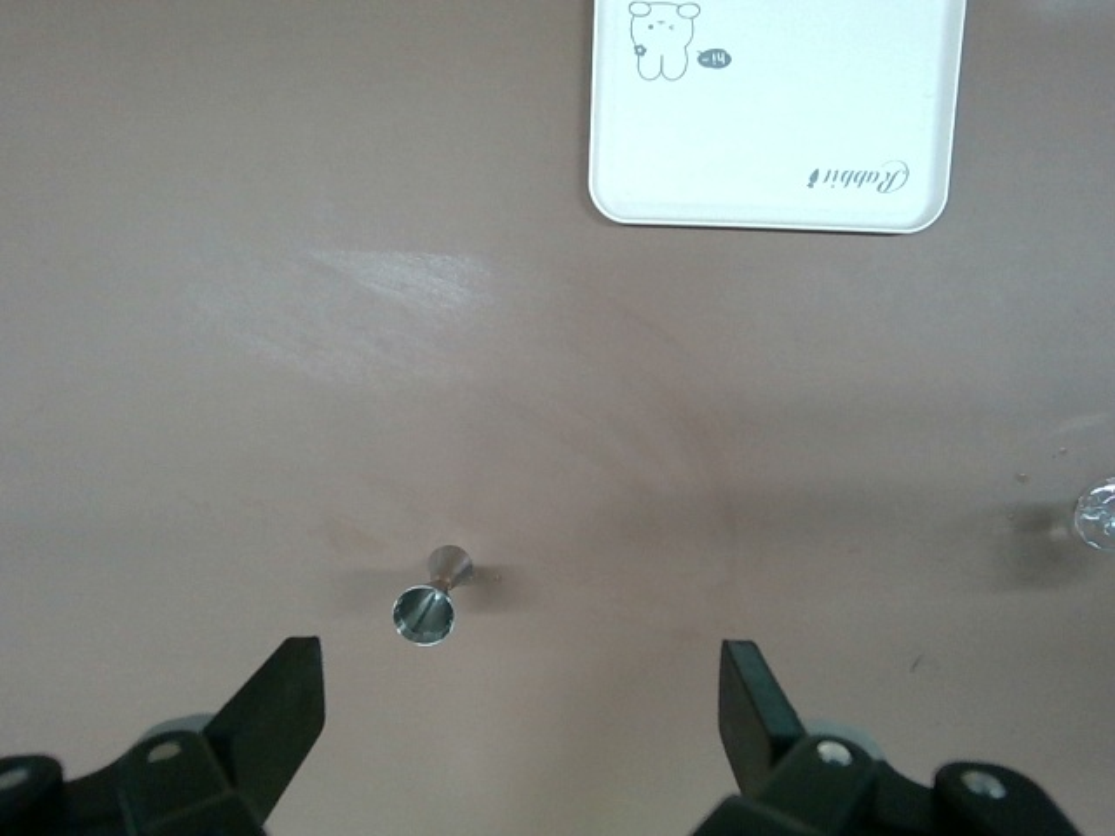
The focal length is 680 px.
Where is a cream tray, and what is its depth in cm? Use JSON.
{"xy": [774, 115], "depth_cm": 57.2}
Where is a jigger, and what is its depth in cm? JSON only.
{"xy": [432, 603], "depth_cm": 52.2}
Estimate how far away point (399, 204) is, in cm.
58.2
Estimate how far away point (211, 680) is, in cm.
63.7
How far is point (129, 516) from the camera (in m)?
0.617
